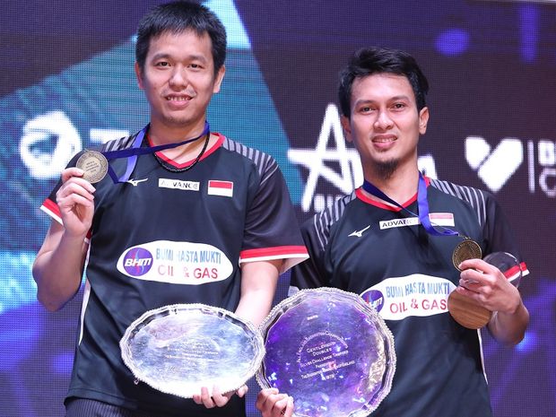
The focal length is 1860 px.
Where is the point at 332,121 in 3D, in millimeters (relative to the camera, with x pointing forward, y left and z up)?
(7294, -212, 341)

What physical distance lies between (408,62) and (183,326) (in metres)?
1.44

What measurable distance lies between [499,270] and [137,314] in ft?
2.96

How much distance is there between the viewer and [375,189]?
17.2 ft

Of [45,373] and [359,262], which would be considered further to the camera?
[45,373]

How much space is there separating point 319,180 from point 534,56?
1.17 meters

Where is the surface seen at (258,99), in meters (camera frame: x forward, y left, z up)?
(7.24, 0.07, 0.43)

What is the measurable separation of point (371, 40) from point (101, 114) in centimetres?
120

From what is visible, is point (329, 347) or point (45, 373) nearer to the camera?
point (329, 347)

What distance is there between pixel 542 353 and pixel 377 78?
223cm

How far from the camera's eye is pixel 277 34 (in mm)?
7375

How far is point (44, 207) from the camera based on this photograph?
4.77 meters

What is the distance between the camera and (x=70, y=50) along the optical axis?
7.08 m

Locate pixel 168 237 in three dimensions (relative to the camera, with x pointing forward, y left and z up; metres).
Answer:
(4.56, 0.27, -0.07)

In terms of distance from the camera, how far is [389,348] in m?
4.60

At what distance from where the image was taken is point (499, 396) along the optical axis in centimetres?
710

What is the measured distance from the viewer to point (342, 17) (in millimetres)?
7506

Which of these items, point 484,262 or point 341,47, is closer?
point 484,262

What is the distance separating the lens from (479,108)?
24.6 feet

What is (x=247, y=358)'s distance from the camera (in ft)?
14.0

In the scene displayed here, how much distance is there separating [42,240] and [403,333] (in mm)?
2285
